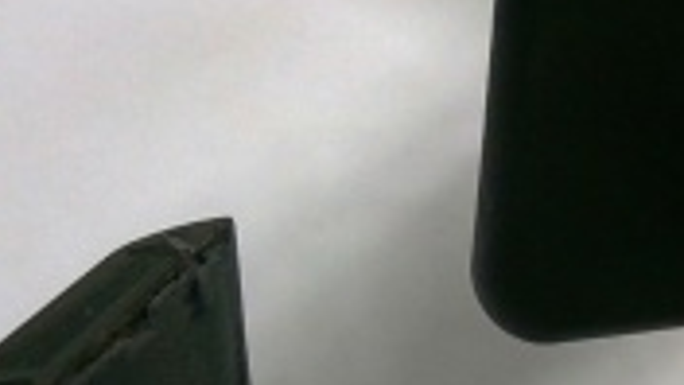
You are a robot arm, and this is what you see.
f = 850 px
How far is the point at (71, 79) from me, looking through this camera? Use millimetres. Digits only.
314
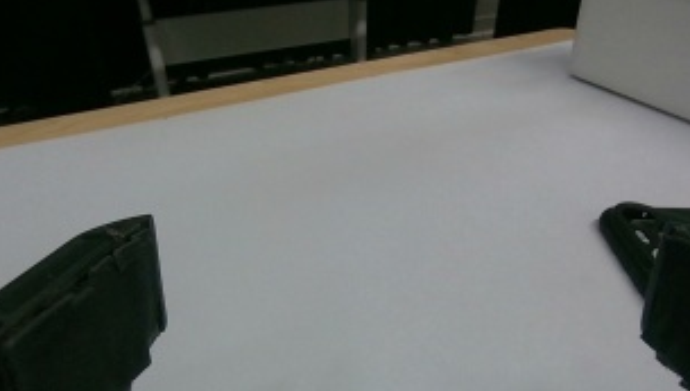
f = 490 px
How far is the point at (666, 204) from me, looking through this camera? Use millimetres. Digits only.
302
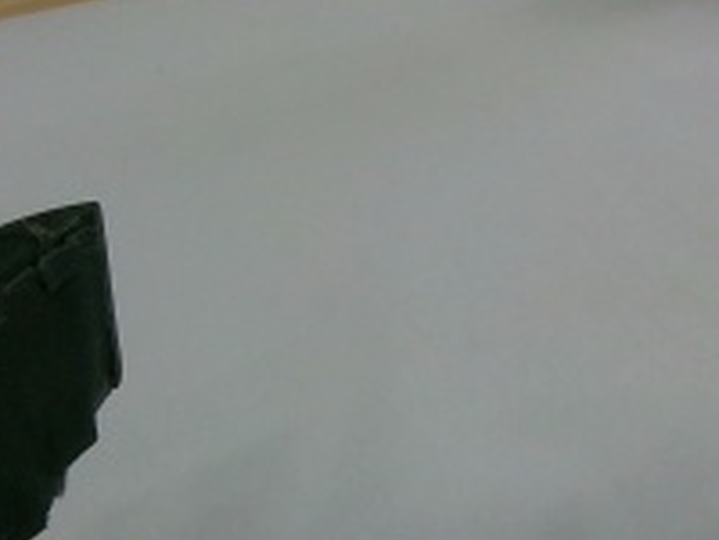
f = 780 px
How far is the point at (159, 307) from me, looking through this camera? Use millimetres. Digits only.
237
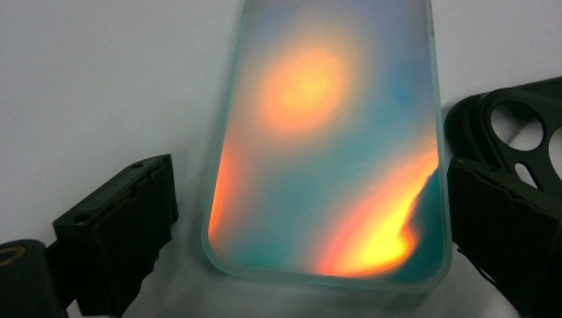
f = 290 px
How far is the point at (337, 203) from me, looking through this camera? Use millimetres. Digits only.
97
